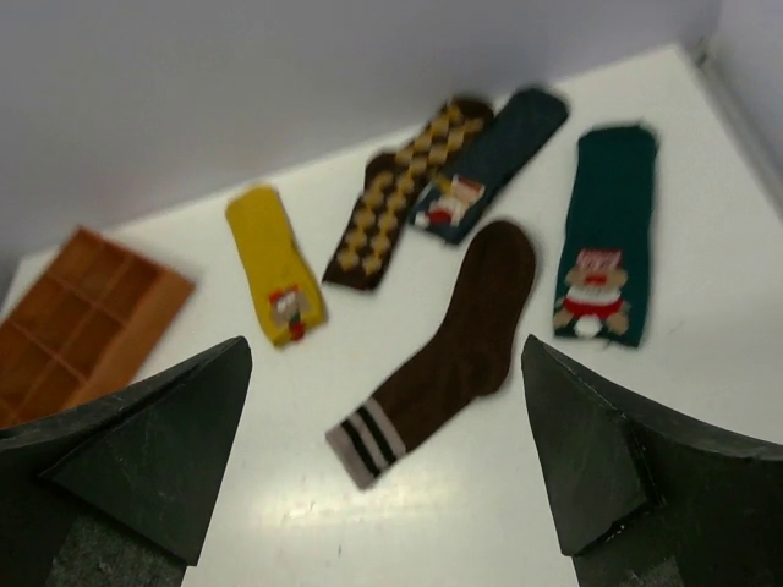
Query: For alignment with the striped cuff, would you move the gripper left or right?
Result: left
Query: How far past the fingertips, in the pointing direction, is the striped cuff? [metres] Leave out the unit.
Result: 0.110
